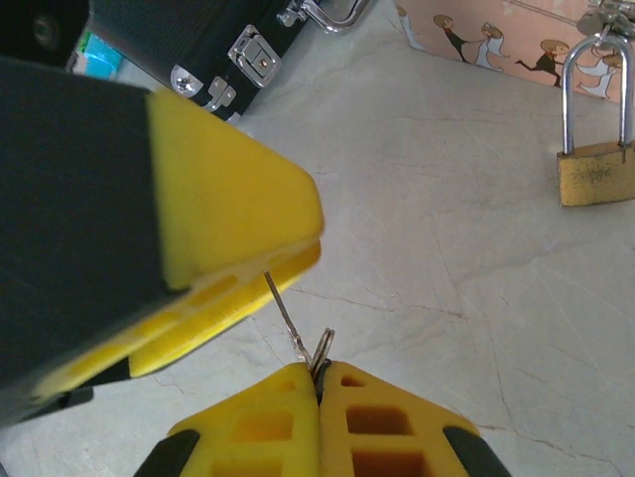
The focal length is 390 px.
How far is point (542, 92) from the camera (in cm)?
21.2
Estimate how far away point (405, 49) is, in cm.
25.9
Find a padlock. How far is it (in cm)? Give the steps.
Pixel: (596, 174)
Opposite edges: (596, 35), (596, 203)
Size in pixels = 203 - 35 = 168 px
Physical size ≈ 7.1 cm
Distance = focal length × physical size / size in pixels = 390 × 7.1 / 168 = 16.5 cm
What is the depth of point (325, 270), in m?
0.246
